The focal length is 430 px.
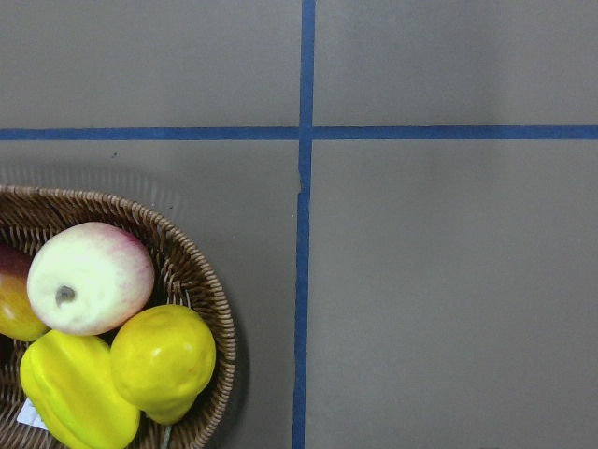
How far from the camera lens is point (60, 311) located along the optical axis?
28.5 centimetres

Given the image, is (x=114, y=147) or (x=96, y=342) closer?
(x=96, y=342)

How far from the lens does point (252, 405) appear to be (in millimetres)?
354

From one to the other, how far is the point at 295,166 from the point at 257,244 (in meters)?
0.07

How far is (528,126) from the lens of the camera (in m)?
0.31

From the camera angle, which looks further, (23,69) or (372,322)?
(23,69)

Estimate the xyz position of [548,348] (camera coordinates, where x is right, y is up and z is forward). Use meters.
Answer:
(0.186, -0.094, 0.322)

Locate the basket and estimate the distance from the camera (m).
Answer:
[201,281], 0.324 m

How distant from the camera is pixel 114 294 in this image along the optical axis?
0.941 feet

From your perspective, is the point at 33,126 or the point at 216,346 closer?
the point at 216,346

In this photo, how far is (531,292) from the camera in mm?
321

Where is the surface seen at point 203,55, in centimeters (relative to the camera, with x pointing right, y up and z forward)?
(-7.6, 13.2, 34.1)

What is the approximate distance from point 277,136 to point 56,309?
197 millimetres

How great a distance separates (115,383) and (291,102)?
23.5cm

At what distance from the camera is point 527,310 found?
322mm

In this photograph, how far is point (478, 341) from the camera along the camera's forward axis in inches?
12.93

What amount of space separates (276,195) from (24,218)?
20.5cm

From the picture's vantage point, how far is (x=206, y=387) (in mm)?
330
